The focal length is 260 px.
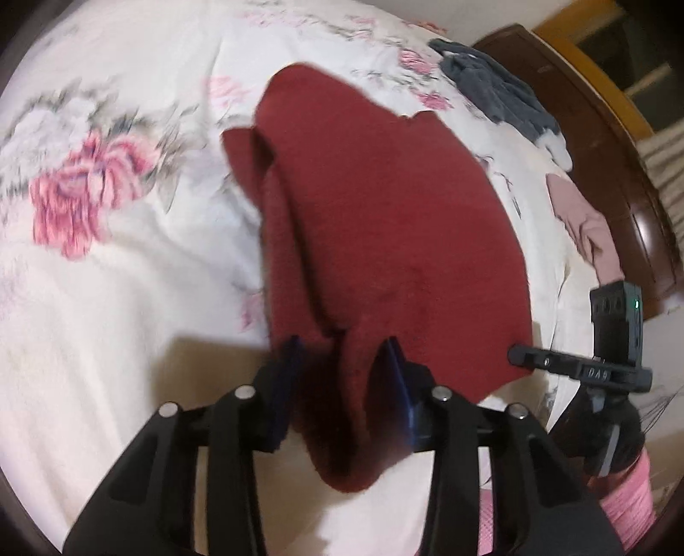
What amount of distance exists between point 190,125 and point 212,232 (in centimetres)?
11.5

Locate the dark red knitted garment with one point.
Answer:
[385, 223]

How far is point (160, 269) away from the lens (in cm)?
12.0

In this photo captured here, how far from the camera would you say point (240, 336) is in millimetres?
134

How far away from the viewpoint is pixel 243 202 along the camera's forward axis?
0.533 ft

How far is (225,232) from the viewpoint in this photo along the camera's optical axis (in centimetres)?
15.0

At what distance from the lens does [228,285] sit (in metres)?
0.140

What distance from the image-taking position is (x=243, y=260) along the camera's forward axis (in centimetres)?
14.9

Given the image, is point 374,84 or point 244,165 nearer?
point 244,165

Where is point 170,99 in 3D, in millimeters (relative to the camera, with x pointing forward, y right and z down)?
(165, -166, -175)

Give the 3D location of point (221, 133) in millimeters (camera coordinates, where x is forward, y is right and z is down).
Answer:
(178, -102, -124)

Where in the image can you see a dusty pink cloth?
(586, 218)

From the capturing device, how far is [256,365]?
13.3 centimetres

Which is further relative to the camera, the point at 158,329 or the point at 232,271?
the point at 232,271

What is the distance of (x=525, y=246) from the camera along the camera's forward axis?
35.2cm

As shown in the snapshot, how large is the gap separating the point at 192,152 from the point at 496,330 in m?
0.277

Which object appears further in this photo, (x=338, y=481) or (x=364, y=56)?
(x=364, y=56)

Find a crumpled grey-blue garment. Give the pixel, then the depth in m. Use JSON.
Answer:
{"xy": [496, 90], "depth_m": 0.582}

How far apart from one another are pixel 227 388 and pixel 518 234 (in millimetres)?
433

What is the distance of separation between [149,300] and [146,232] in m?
0.043
